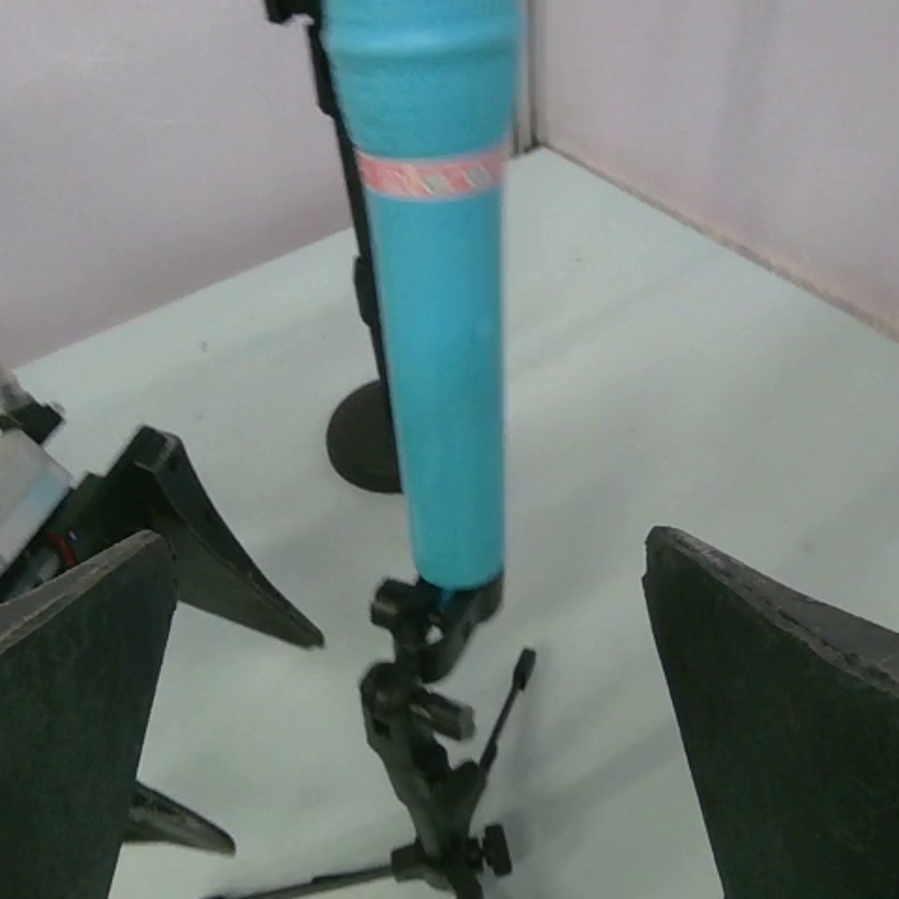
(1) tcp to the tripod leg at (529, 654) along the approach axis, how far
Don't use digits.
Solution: Twelve centimetres
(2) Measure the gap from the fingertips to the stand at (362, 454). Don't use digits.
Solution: Forty-two centimetres
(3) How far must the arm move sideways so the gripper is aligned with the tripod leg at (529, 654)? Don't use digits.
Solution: Right: seven centimetres
